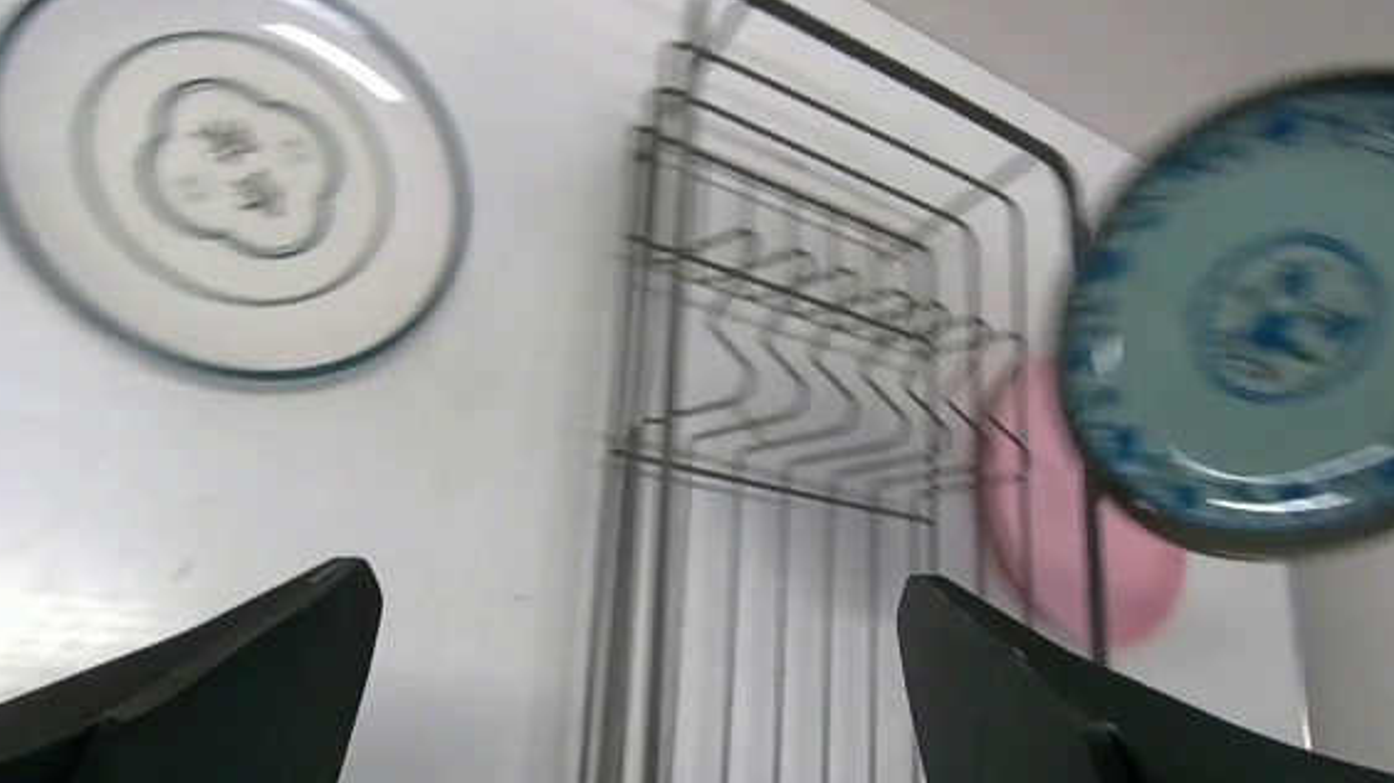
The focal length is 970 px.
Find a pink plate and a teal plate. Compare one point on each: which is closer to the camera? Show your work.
Pink plate: at (1143, 561), depth ≈ 66.3 cm
Teal plate: at (1261, 334), depth ≈ 30.7 cm
Compare the depths: 30.7 < 66.3
Answer: teal plate
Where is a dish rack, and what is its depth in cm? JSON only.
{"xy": [846, 233], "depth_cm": 58.0}
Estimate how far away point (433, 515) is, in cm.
41.2
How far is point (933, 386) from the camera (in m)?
0.595
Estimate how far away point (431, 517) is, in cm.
41.1
